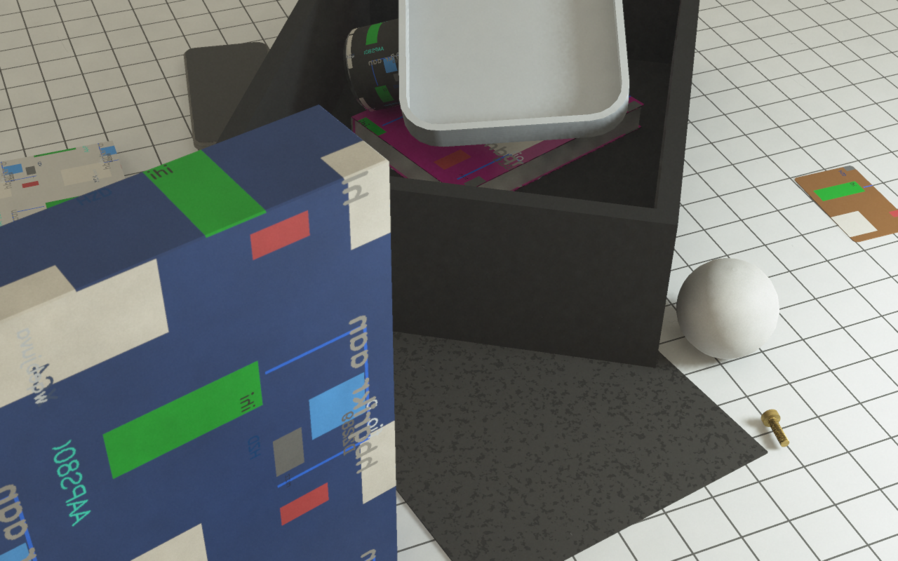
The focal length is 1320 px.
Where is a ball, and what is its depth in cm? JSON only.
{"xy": [727, 308], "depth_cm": 84.3}
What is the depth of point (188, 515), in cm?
60.4
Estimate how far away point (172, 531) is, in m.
0.604
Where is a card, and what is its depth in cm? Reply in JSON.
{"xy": [852, 203], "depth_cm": 102.0}
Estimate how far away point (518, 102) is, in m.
0.948
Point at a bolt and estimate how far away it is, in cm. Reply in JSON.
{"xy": [773, 423], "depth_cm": 83.1}
